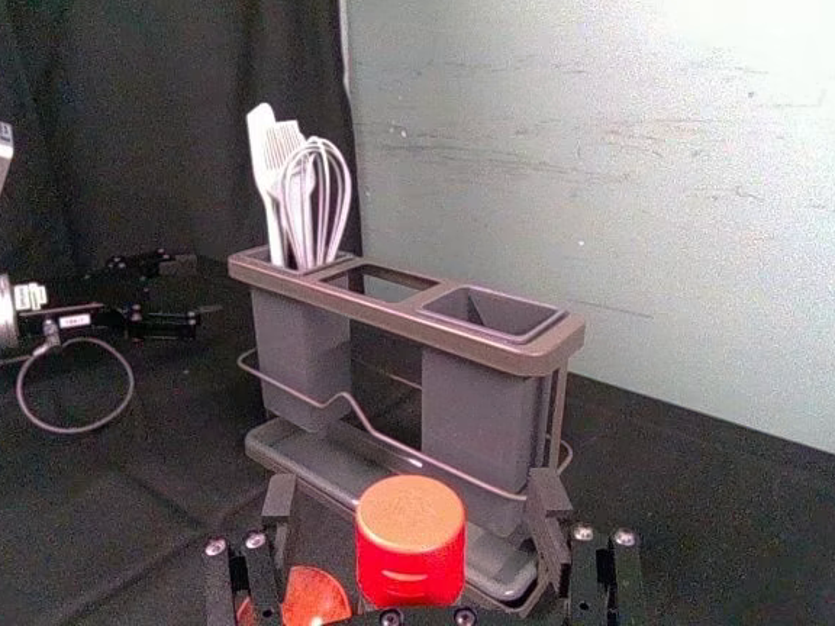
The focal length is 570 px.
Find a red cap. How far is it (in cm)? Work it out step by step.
Location: (408, 541)
Endpoints: (354, 540), (466, 540)
Apparent size = 466 - 354 = 112 px
Real size ~ 2.8 cm
Distance = focal length * real size / apparent size = 570 * 2.8 / 112 = 14.2 cm
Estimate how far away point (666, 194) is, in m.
0.726
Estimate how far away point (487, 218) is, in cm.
90.4
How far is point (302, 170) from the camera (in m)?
0.370
